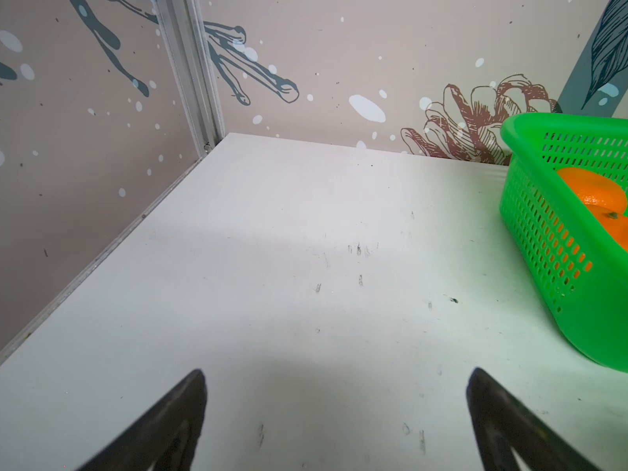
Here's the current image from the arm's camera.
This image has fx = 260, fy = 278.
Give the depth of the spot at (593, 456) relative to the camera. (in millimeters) About 150 millimeters
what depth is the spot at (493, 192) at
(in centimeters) About 34.0 centimeters
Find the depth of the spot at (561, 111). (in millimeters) About 367 millimeters
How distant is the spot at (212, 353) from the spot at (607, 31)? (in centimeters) About 57.1 centimeters
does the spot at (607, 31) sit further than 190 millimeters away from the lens Yes
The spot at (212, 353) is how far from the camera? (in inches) About 7.9 inches
